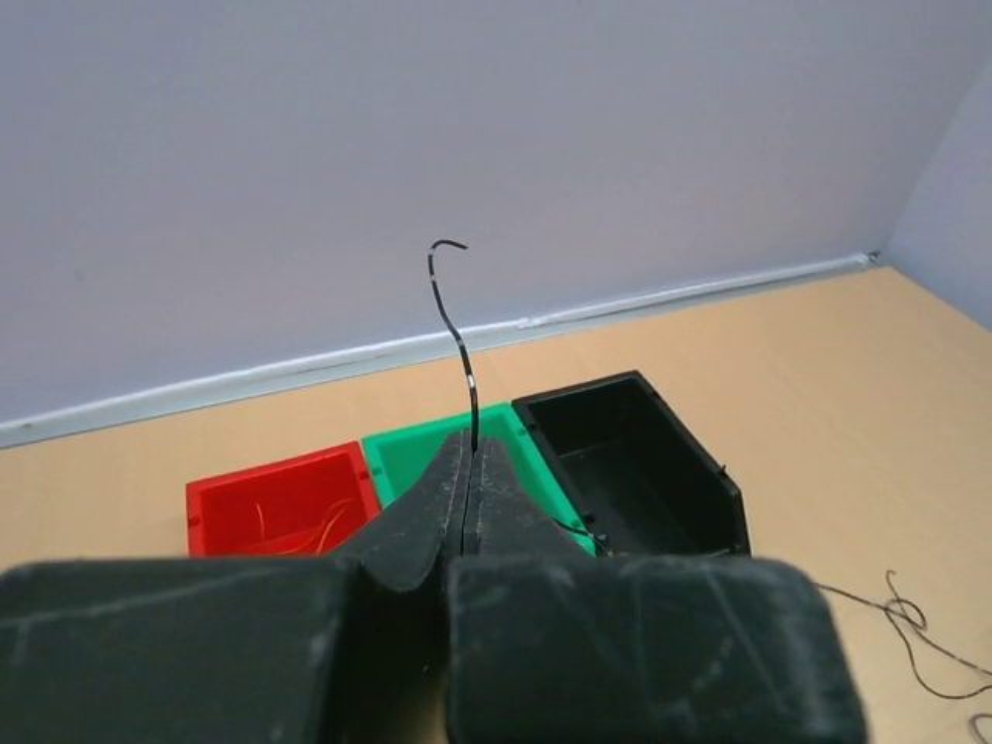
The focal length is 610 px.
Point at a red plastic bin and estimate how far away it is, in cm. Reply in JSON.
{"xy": [301, 504], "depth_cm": 43.6}
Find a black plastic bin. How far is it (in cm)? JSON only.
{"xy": [645, 487], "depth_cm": 52.0}
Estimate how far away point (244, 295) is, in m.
0.560
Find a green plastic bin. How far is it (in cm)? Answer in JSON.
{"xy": [397, 456], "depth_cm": 45.5}
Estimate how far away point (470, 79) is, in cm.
50.2
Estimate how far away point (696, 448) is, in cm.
45.7
